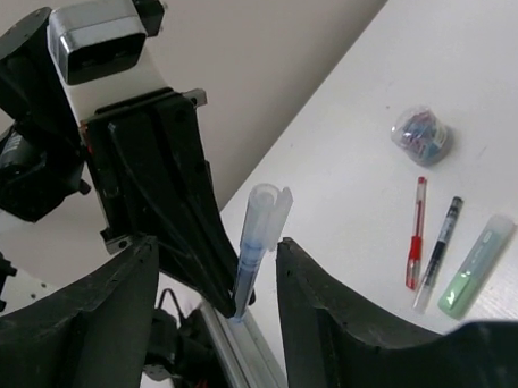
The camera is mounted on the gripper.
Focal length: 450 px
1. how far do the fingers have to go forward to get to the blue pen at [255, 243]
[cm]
1.4 cm more.
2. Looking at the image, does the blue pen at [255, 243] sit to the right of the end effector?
yes
